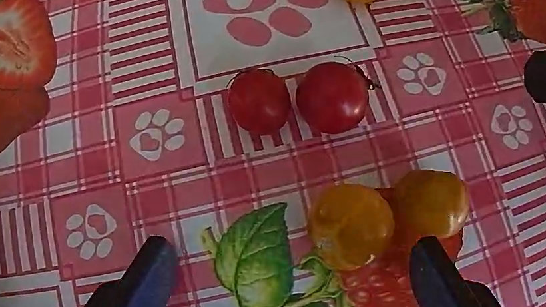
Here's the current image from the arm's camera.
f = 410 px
the red cherry tomato at (334, 90) span across (centimeters): 2.2
grip width for the yellow tomato at (349, 226) (centimeters): 2.3
